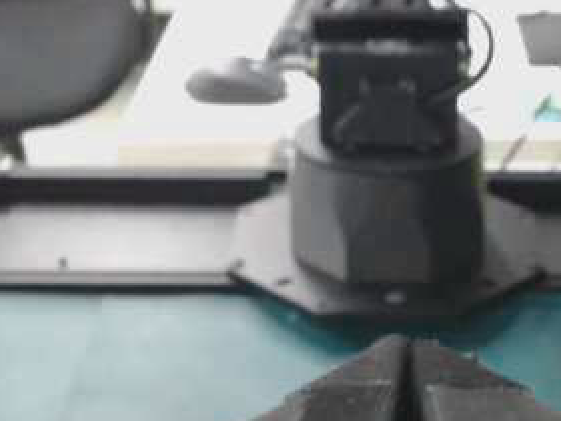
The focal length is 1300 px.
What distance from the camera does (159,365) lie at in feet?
2.413

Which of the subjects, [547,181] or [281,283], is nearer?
[281,283]

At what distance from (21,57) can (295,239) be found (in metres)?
1.362

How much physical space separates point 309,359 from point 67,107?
1.276 metres

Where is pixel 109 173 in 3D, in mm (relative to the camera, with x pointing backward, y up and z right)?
(-945, 26, -121)

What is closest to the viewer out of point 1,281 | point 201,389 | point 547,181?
point 201,389

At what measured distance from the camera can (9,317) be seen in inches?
31.15

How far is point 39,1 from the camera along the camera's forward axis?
2.351m

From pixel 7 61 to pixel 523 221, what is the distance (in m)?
1.365

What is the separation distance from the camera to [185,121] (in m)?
1.439

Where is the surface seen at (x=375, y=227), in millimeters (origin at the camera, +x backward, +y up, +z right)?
(-759, -10, 55)

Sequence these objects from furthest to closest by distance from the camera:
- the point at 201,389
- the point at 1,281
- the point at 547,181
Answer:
the point at 547,181 → the point at 1,281 → the point at 201,389

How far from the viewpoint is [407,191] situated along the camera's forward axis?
0.746 meters

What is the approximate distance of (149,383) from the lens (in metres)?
0.718

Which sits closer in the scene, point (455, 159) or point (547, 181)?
point (455, 159)

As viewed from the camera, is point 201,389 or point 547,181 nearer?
point 201,389

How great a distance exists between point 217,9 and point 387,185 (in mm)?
1085

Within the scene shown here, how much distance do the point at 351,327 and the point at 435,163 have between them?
0.107 m

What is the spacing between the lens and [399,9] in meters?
0.715

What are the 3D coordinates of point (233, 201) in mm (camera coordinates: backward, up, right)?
(-929, 6, -33)

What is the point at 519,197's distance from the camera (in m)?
0.913

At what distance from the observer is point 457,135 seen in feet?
2.498

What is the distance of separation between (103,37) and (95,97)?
8.03 inches
